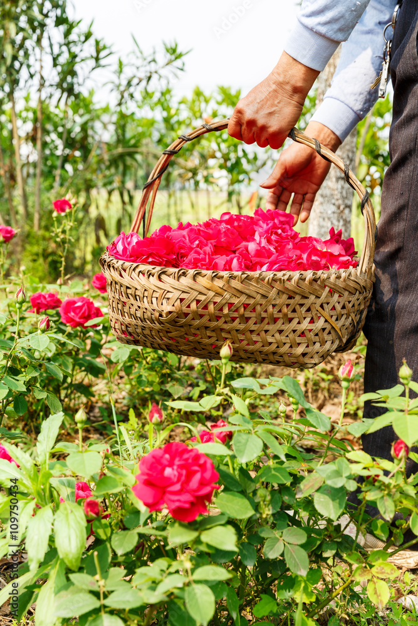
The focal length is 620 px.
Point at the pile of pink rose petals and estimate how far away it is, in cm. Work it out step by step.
Pixel: (237, 246)
Edge pixels: (109, 246), (353, 248)
Size in the image = √((353 − 109)² + (248 − 246)²) = 244 px
Physical size ≈ 36.5 cm
Depth = focal length × physical size ÷ size in the image = 620 × 36.5 ÷ 244 = 92.7 cm
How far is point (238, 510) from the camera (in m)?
0.651
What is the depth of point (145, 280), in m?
0.856
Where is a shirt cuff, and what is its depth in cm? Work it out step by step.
Pixel: (310, 47)
Edge pixels: (289, 37), (330, 57)
Size in the image = √((330 − 289)² + (57 − 37)²) = 46 px
Physical size ≈ 7.0 cm
Depth = focal length × physical size ÷ size in the image = 620 × 7.0 ÷ 46 = 94.3 cm
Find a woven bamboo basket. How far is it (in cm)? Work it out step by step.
Pixel: (241, 296)
Edge pixels: (108, 292), (369, 296)
Size in the image = √((369 − 108)² + (296 − 292)²) = 261 px
Physical size ≈ 35.5 cm
Depth = focal length × physical size ÷ size in the image = 620 × 35.5 ÷ 261 = 84.3 cm
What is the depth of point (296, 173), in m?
1.135
